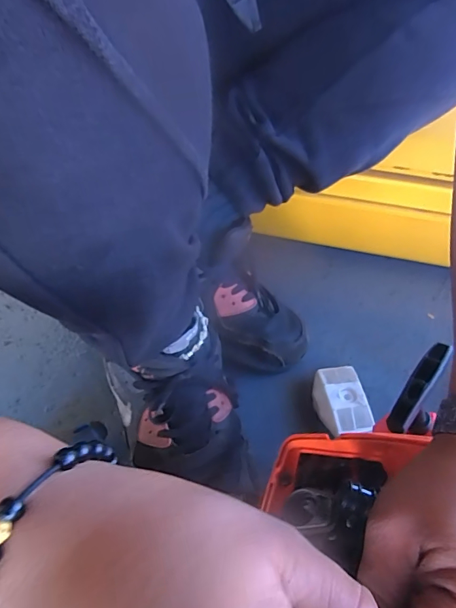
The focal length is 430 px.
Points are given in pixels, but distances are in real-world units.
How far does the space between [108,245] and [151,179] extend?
35 mm

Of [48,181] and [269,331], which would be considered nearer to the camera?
[48,181]

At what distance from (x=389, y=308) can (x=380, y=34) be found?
0.312m

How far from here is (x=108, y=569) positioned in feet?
0.348

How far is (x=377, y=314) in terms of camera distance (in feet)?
1.815

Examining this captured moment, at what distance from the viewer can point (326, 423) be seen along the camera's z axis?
42.9 cm

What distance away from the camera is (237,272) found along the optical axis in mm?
460

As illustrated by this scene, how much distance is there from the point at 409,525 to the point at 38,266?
0.615 feet

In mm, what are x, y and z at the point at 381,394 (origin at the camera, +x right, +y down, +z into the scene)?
(182, 108, 474)

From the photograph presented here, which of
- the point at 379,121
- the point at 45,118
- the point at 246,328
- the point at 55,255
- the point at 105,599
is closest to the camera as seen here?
the point at 105,599

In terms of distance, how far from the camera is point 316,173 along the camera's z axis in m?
0.409

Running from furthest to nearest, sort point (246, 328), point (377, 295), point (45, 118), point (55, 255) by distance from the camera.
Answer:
point (377, 295), point (246, 328), point (55, 255), point (45, 118)

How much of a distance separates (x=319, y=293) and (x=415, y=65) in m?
0.296

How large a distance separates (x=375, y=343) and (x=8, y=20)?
0.482 metres

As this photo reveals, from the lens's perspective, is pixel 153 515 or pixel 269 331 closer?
pixel 153 515

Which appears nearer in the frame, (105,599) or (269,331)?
(105,599)

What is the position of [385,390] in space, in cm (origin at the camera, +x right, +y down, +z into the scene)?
(18.7, 10.4, 47.7)

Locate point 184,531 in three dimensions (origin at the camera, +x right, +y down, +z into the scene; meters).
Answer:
(-0.011, 0.061, 0.109)

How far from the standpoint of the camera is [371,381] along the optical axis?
1.602ft

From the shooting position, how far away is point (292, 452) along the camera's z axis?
30.0cm

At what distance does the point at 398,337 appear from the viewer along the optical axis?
0.523 metres

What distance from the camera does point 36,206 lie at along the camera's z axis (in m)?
0.167

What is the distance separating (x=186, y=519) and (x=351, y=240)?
55.5 centimetres
